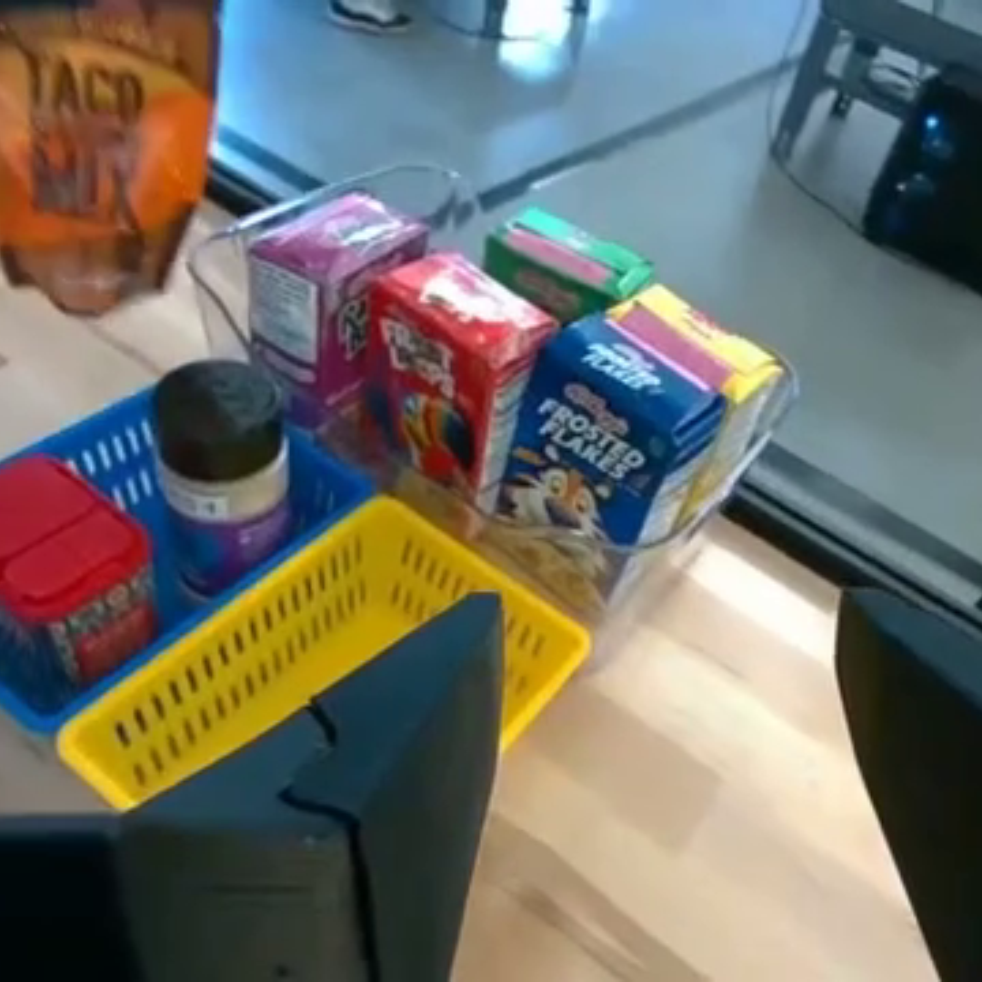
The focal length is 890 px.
Query: If some code reports x(the red can at (31, 536)) < x(the dark jar at (222, 451)) for this photo, which way across the image, right or left, does its x-axis run?
(1) left (2) right
Result: 2
Query: With x increasing rightward, is the step dx from the image centre to the red can at (31, 536) positive?
(1) yes (2) no
Result: 2
